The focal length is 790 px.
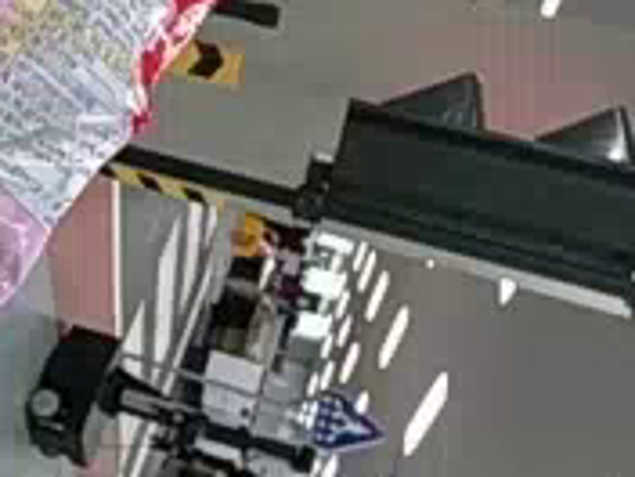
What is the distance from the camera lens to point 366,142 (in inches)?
71.81

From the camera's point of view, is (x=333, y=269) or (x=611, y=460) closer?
(x=611, y=460)

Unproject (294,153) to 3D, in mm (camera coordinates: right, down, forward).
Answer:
(-91, -303, 2774)

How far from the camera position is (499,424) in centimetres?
547.8

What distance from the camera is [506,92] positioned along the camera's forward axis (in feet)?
8.85

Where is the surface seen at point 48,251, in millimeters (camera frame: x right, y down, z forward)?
(-1274, 63, 3588)

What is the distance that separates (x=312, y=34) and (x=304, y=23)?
0.07 meters

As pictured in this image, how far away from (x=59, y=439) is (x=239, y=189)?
105.37 inches

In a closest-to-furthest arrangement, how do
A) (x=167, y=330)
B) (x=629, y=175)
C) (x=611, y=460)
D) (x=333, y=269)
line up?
(x=629, y=175) < (x=611, y=460) < (x=167, y=330) < (x=333, y=269)

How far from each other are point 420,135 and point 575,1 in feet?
15.96

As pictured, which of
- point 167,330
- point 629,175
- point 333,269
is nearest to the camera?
point 629,175

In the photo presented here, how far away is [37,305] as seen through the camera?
3671 millimetres

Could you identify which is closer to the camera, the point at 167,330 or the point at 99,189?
the point at 99,189

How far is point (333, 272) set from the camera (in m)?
14.17

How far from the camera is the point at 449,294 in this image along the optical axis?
8.05 metres

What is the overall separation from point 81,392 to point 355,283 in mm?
10357

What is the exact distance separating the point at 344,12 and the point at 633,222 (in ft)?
4.60

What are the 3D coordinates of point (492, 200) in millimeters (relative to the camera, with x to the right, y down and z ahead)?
(385, -90, 1842)

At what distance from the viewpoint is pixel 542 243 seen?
1.88 metres

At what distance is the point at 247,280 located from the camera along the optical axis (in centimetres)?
1215.1

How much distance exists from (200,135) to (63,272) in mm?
1529

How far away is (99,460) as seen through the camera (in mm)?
6401

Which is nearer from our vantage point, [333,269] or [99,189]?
[99,189]
